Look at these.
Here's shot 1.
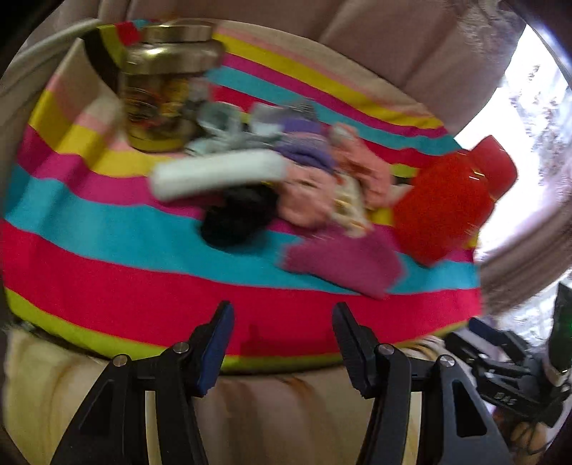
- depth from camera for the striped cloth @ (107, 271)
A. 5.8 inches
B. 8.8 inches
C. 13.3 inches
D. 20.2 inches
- A
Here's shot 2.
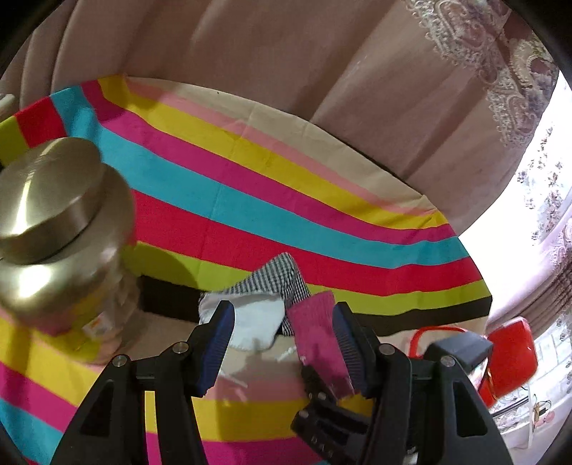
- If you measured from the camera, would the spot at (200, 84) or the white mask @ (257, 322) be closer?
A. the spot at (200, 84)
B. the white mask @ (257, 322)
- B
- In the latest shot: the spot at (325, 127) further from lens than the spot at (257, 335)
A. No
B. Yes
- B
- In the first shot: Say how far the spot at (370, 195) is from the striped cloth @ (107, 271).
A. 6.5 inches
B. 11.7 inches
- B
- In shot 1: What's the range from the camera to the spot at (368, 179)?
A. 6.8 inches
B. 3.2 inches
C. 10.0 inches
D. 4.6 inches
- C
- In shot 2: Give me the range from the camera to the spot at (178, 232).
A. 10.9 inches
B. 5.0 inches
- A
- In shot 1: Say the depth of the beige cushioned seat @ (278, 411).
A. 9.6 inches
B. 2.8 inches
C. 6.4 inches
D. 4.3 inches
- D
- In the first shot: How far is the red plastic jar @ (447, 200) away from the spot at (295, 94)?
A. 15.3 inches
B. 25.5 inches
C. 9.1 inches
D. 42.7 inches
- A
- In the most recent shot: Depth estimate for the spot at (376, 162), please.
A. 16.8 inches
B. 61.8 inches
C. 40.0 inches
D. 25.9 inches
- A
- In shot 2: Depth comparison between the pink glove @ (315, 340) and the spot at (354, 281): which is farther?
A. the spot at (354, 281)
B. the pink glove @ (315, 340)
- A
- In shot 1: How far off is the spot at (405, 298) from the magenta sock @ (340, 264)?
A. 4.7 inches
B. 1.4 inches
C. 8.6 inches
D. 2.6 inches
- A
